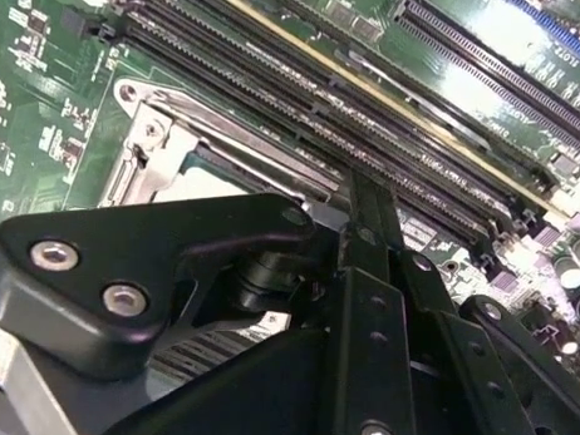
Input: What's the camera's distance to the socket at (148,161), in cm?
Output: Approx. 17.1 cm.
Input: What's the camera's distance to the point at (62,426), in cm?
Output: Approx. 6.5 cm.
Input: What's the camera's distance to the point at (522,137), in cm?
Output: Approx. 15.4 cm.
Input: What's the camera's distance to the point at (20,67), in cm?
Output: Approx. 16.9 cm.
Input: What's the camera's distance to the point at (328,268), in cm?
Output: Approx. 11.4 cm.
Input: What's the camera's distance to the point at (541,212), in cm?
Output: Approx. 15.1 cm.
